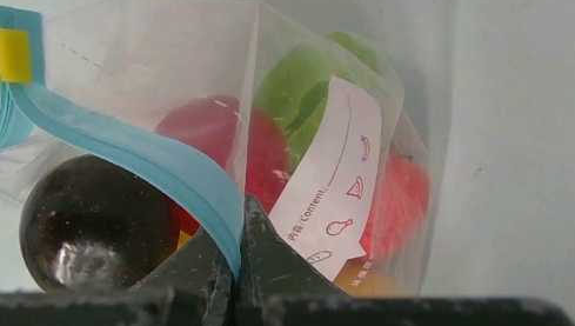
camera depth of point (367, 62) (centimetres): 31
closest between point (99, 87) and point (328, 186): point (328, 186)
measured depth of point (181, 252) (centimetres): 10
